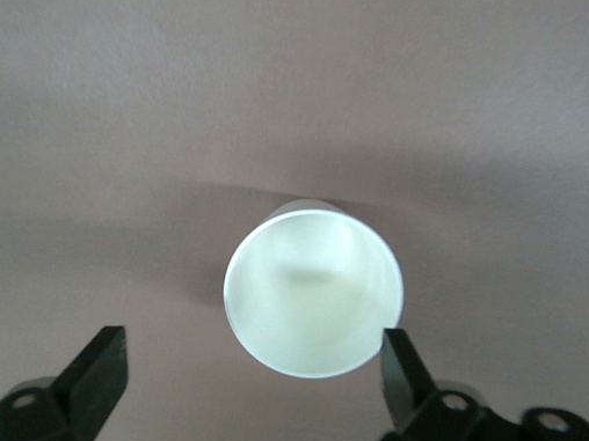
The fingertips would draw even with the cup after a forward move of 10.6cm.
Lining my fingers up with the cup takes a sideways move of 3.1cm right.
